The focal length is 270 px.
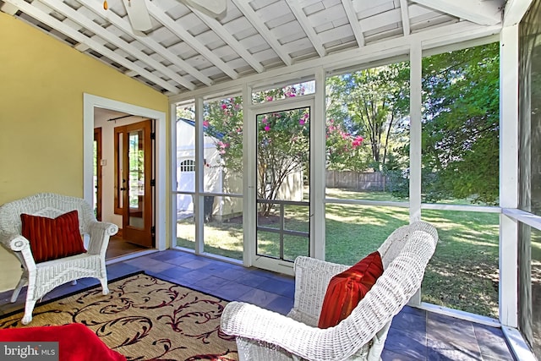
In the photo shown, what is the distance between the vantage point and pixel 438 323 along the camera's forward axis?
2312 mm

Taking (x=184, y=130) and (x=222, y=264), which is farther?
(x=184, y=130)

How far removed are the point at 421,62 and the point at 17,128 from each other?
421cm

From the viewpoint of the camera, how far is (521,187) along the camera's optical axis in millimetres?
2162

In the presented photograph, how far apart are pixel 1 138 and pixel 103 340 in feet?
7.93

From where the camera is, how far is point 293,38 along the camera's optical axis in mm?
2930

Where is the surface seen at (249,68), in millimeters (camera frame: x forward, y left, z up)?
(3602, 272, 1466)

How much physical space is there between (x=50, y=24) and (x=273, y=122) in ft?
8.66

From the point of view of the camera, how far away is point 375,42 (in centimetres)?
274

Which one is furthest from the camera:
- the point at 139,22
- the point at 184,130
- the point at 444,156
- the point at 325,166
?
the point at 184,130

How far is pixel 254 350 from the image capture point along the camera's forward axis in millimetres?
1165

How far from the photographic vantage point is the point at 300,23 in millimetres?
2602

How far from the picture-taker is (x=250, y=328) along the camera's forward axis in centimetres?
104

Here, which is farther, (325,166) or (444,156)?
(325,166)

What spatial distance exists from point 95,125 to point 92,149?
2.51m

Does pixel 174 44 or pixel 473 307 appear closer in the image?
pixel 473 307

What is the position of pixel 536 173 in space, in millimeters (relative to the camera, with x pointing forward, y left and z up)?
(1904, -1847, 47)

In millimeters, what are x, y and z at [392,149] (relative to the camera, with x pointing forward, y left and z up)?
(2773, -1236, 316)

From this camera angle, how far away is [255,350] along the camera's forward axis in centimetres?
117

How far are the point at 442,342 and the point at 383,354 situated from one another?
53 centimetres

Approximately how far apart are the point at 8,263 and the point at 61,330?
2662 millimetres

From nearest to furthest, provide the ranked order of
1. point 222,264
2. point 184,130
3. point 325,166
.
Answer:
point 325,166 → point 222,264 → point 184,130

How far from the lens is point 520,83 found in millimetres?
2178
